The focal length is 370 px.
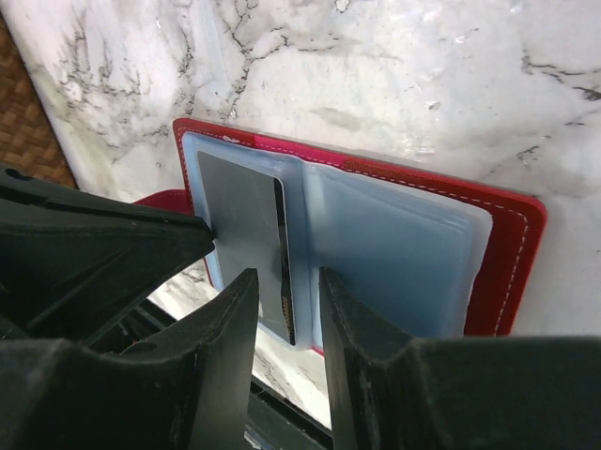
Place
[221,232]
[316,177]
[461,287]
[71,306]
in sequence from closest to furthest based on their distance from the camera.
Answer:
[461,287]
[316,177]
[71,306]
[221,232]

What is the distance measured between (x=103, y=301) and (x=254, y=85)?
4.41 inches

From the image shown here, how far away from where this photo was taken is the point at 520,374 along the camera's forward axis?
0.032m

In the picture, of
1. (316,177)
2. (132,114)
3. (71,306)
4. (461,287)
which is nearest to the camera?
(461,287)

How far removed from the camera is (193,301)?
27.4 cm

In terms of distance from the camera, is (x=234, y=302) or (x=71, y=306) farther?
(x=71, y=306)

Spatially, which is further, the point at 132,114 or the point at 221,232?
the point at 132,114

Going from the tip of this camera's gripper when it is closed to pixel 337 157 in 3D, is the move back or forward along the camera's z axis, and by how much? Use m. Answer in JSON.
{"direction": "back", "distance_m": 0.027}

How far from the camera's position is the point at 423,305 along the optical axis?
11.1 centimetres

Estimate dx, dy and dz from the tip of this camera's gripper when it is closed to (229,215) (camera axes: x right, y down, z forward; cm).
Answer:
(-2.7, -2.5, 1.7)

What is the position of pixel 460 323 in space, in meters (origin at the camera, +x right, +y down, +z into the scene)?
(0.047, 0.029, 0.108)

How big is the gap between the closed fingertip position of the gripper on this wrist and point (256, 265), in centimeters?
2.2

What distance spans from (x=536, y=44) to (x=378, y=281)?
77 millimetres

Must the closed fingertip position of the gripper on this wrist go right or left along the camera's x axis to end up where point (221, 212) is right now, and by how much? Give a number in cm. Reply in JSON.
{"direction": "left", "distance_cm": 3.2}

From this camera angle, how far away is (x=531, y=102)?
0.266ft

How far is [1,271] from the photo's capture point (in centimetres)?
13.4

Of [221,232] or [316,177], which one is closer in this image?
[316,177]

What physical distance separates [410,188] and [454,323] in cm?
4.2

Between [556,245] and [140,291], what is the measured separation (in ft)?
0.519

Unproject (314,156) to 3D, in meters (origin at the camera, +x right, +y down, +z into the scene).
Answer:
(0.004, -0.025, 0.129)

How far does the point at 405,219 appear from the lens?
0.105 metres

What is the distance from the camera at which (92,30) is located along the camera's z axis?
20.0 centimetres

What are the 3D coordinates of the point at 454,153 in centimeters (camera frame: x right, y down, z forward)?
(4.0, -2.0, 9.8)

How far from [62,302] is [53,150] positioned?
242mm

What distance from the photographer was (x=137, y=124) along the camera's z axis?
0.213 meters

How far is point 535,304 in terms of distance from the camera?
10.0 centimetres

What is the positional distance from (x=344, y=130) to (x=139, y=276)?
112 mm
